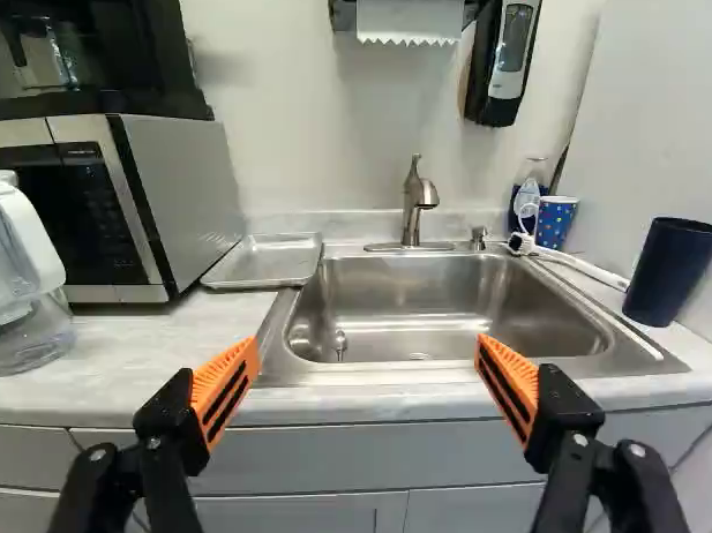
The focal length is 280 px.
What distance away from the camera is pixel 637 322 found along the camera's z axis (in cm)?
44.7

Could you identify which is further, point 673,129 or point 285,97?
point 285,97

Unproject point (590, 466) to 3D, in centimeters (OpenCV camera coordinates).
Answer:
(8.3, 7.1, 8.9)

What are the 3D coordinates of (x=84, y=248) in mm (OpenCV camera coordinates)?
(-436, -28, 451)

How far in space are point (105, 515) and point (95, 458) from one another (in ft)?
0.064

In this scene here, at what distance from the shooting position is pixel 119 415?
335 millimetres

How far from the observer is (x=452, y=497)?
410 mm

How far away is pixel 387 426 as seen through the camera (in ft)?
1.117

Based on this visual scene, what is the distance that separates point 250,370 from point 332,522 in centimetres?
44.4

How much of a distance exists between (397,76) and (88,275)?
791mm

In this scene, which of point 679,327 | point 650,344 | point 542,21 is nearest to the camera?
point 650,344

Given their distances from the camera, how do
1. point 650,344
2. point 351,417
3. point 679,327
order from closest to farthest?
point 351,417 → point 650,344 → point 679,327

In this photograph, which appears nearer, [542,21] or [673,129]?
[673,129]

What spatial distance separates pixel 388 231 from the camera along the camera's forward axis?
0.857 meters

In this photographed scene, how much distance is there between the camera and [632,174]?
0.539 meters

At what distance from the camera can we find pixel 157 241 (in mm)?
465

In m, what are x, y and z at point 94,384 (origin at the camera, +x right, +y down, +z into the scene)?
(-0.348, 0.158, 0.363)

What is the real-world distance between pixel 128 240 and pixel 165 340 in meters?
0.169

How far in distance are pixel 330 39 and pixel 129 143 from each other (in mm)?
539

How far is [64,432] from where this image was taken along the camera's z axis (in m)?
0.344

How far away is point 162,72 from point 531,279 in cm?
86.3

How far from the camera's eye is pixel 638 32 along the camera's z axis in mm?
520

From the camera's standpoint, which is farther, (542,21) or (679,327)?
(542,21)
